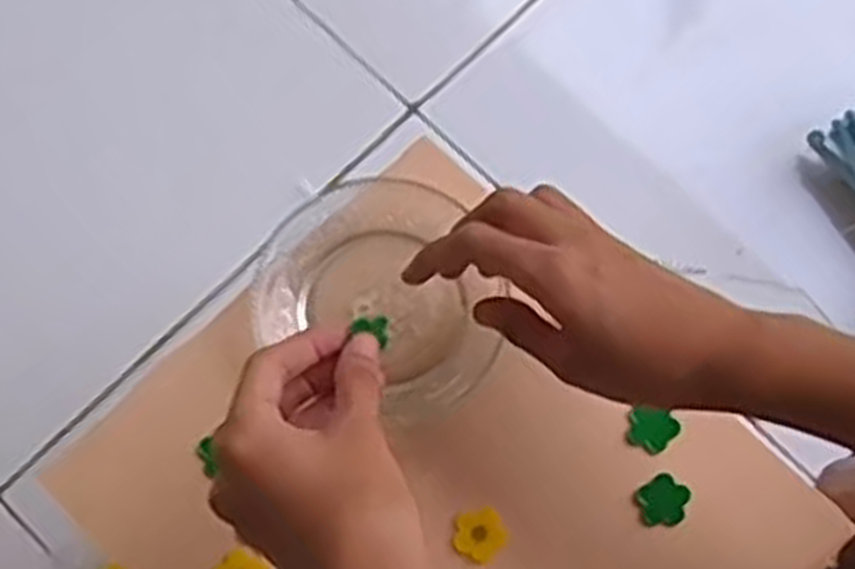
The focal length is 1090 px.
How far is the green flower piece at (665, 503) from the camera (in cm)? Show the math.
Opposite edges: (632, 499), (691, 499)
Actual size ~ 2.7 cm
Apparent size = 691 - 632 = 59 px
Distance from the camera = focal length * actual size / apparent size = 1090 * 2.7 / 59 = 49.9 cm
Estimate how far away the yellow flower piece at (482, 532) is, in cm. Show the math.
Opposite edges: (480, 508), (480, 565)
Actual size ~ 2.6 cm
Apparent size = 565 - 508 = 57 px
Distance from the camera = focal length * actual size / apparent size = 1090 * 2.6 / 57 = 49.7 cm
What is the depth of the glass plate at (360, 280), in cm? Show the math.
Opposite edges: (250, 290), (500, 290)
Actual size ~ 11.6 cm
Apparent size = 500 - 250 = 250 px
Distance from the camera = focal length * actual size / apparent size = 1090 * 11.6 / 250 = 50.6 cm
